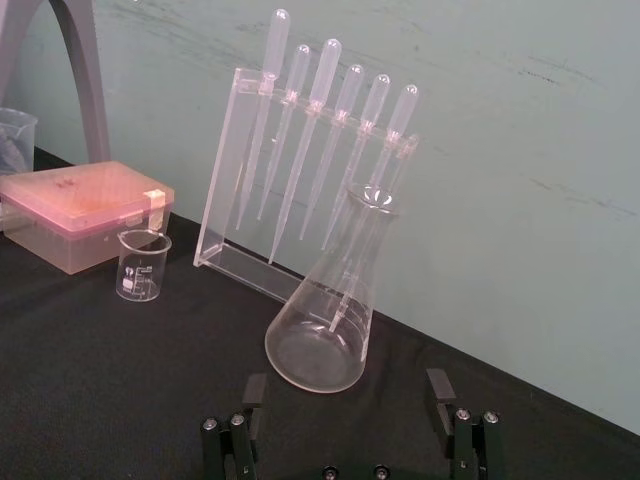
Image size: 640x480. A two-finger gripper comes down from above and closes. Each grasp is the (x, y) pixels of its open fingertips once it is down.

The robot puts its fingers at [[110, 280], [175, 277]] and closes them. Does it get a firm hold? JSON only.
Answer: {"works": true}

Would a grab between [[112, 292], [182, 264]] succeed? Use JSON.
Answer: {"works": true}

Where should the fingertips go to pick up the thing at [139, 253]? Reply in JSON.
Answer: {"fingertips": [[99, 267], [179, 273]]}

